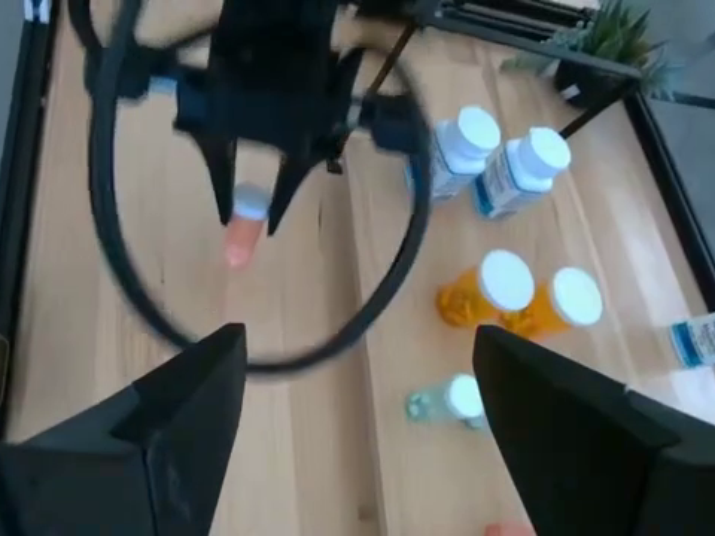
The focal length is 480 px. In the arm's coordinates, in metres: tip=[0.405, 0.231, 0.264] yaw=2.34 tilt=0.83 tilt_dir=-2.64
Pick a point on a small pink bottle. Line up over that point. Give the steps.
Small pink bottle: at (252, 200)
Where the gripper would land: (224, 443)
Error right in the image: about -0.005 m, after correcting for the viewing angle (in raw pixels, the point is right of the landing spot)
Error up in the image: about 0.137 m
Image right, in the arm's axes = (cos(yaw), sin(yaw)) = (cos(2.34), sin(2.34)) = (-0.696, 0.718)
Image up, in the arm's axes = (-sin(yaw), cos(yaw)) = (-0.718, -0.696)
Move = error right * image right + error up * image up = -0.005 * (-0.696, 0.718) + 0.137 * (-0.718, -0.696) = (-0.095, -0.099) m
New position = tip + move = (0.405, 0.231) + (-0.095, -0.099) = (0.310, 0.132) m
Distance to move = sqrt((-0.095)^2 + (-0.099)^2) = 0.137 m
Already lined up (within 0.02 m)? 0.137 >= 0.02, so no
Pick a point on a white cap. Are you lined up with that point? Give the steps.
White cap: at (508, 285)
Where the gripper would land: (224, 443)
Error right in the image: about 0.180 m
Error up in the image: about 0.101 m
Image right, in the arm's axes = (cos(yaw), sin(yaw)) = (cos(2.34), sin(2.34)) = (-0.696, 0.718)
Image up, in the arm's axes = (-sin(yaw), cos(yaw)) = (-0.718, -0.696)
Move = error right * image right + error up * image up = 0.180 * (-0.696, 0.718) + 0.101 * (-0.718, -0.696) = (-0.198, 0.059) m
New position = tip + move = (0.405, 0.231) + (-0.198, 0.059) = (0.207, 0.290) m
Distance to move = sqrt((-0.198)^2 + 0.059^2) = 0.207 m
Lined up (within 0.02 m)? 0.207 >= 0.02, so no
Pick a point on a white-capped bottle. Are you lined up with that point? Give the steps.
White-capped bottle: at (525, 166)
Where the gripper would land: (224, 443)
Error right in the image: about 0.217 m
Error up in the image: about 0.210 m
Image right, in the arm's axes = (cos(yaw), sin(yaw)) = (cos(2.34), sin(2.34)) = (-0.696, 0.718)
Image up, in the arm's axes = (-sin(yaw), cos(yaw)) = (-0.718, -0.696)
Move = error right * image right + error up * image up = 0.217 * (-0.696, 0.718) + 0.210 * (-0.718, -0.696) = (-0.302, 0.010) m
New position = tip + move = (0.405, 0.231) + (-0.302, 0.010) = (0.103, 0.241) m
Distance to move = sqrt((-0.302)^2 + 0.010^2) = 0.302 m
Lined up (within 0.02 m)? 0.302 >= 0.02, so no
